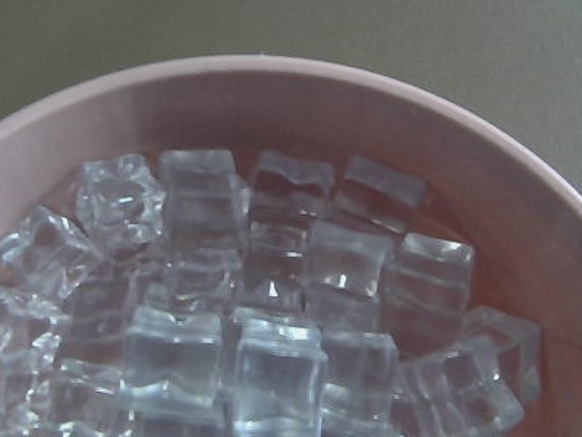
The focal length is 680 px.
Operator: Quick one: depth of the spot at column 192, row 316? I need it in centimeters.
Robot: About 18.9 cm.
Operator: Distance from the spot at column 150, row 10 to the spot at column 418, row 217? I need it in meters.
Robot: About 0.124 m.
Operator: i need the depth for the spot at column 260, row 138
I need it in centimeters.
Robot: About 18.1 cm.
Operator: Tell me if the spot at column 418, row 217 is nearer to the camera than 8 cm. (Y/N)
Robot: N.
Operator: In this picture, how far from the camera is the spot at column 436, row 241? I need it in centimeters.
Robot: About 19.4 cm.
